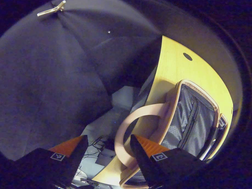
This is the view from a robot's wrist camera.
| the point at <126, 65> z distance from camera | 23.2 inches |
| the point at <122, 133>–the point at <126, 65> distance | 21.2 inches |
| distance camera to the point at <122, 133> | 5.9 inches |
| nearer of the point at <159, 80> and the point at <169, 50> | the point at <159, 80> |
